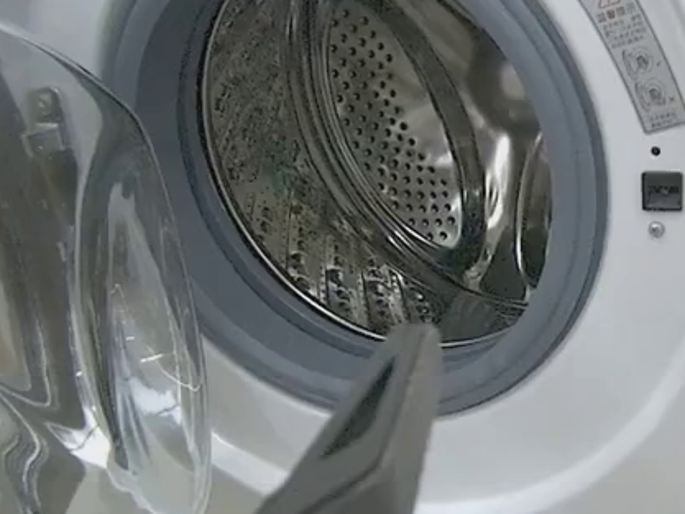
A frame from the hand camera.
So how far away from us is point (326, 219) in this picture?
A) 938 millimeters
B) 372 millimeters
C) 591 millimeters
A
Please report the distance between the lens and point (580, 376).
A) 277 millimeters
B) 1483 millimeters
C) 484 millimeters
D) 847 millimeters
C
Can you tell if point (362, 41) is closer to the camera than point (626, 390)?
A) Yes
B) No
B
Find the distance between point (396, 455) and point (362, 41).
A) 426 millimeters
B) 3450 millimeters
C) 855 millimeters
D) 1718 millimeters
C
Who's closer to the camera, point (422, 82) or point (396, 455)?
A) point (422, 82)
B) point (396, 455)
B
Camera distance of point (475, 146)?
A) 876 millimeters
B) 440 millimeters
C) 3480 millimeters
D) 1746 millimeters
A
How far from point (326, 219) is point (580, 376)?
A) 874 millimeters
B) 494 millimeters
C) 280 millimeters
B
